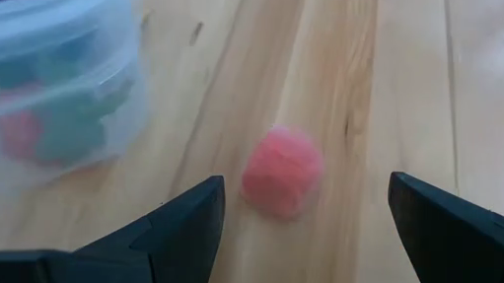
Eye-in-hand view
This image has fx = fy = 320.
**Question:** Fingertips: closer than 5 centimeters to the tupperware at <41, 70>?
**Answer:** No.

